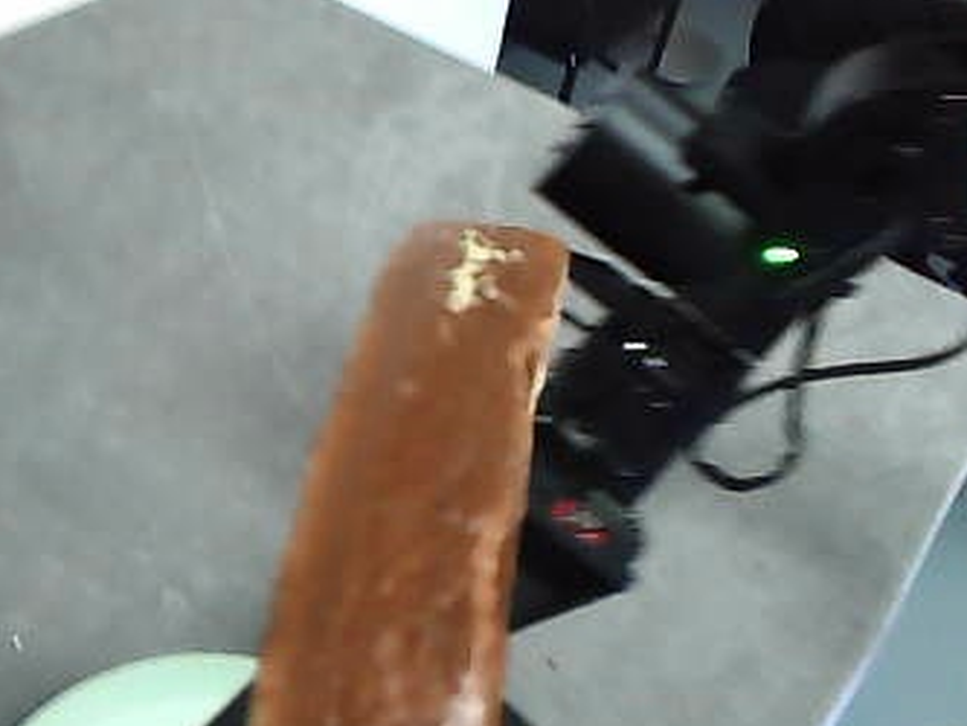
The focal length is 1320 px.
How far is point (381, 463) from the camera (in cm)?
9.3
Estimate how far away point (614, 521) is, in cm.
44.1
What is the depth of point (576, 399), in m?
0.444
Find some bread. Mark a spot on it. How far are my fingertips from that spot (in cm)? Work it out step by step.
Where the fingertips would meet: pixel (363, 682), depth ≈ 13.3 cm
Bread: pixel (399, 646), depth ≈ 8.4 cm
Forward = object depth - fingertip depth = 8.4 - 13.3 = -4.9 cm
Right of the fingertips ≈ 0.2 cm
Down from the fingertips ≈ -1.2 cm
Total distance = √(forward² + right² + down²) = √((-4.9)² + 0.2² + (-1.2)²) = 5.0 cm
